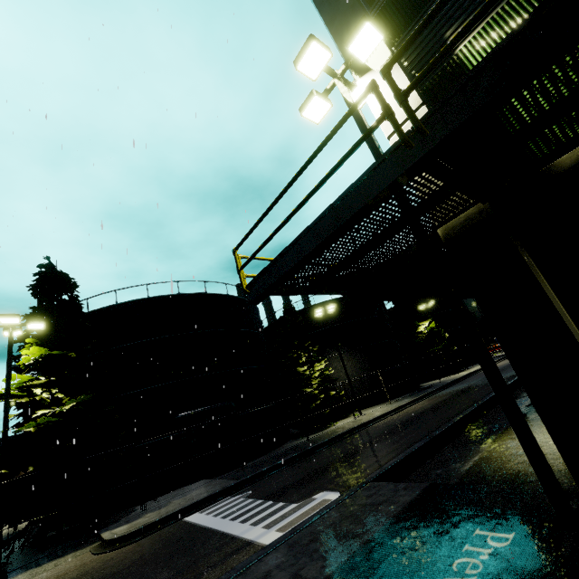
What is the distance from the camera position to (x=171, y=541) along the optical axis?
30.1ft

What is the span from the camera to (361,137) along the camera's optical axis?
3.65 metres

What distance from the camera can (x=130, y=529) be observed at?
35.9 ft

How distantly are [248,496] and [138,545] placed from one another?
12.8 ft

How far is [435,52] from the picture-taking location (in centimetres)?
602

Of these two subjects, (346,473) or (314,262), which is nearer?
(314,262)

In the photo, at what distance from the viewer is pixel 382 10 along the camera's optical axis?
7004mm

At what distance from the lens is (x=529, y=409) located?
444 inches

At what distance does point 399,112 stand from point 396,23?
226 cm

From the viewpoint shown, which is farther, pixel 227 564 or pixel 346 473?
pixel 346 473

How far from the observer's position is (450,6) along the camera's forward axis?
19.1ft

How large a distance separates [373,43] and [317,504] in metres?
12.3

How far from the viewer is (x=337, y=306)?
33.8 m

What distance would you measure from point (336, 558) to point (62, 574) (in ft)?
33.3

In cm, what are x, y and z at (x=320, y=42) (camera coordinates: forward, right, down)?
(651, 70, -555)

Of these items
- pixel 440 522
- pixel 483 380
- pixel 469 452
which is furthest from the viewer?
pixel 483 380

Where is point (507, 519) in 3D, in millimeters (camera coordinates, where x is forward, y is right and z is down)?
(4652, 3497, 3700)

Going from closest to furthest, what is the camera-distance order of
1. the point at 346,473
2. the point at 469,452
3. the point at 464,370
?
the point at 469,452, the point at 346,473, the point at 464,370

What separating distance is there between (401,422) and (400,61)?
17147mm

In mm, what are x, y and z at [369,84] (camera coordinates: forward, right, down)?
(3547, 981, -2511)

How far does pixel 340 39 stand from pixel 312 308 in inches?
1091

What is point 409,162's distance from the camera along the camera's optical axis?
330cm

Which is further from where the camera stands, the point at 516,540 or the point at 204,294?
the point at 204,294
